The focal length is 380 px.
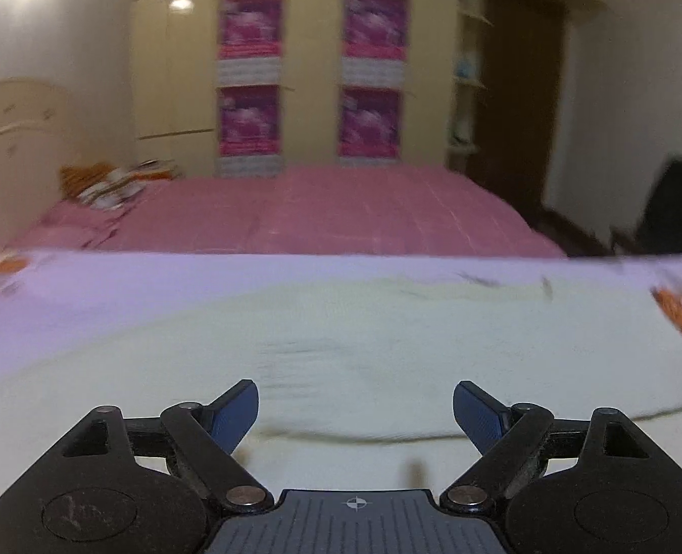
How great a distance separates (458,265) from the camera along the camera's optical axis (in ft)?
1.101

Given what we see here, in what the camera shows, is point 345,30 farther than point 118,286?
Yes

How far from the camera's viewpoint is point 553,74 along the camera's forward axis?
2529 mm

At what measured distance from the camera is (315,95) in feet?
7.077

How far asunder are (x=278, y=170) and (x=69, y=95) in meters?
1.404

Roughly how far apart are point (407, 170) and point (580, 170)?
6.103ft

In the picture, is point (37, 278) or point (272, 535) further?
point (37, 278)

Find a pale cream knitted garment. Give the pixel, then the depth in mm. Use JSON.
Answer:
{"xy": [382, 341], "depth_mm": 242}

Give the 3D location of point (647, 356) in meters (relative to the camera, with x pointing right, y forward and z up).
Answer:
(0.246, 0.225, -0.059)

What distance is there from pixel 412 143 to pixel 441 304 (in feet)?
7.582

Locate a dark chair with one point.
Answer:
[680,209]

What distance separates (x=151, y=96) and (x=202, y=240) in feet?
5.253

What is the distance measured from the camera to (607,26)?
1.919m

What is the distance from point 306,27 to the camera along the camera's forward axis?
1.933 meters

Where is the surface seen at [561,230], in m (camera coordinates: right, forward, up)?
(1.978, 2.990, 0.450)

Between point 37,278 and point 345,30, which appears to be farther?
point 345,30

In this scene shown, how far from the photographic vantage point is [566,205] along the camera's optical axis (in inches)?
114.72

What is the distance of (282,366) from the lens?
21.9 cm

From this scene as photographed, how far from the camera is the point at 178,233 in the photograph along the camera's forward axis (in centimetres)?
116.2
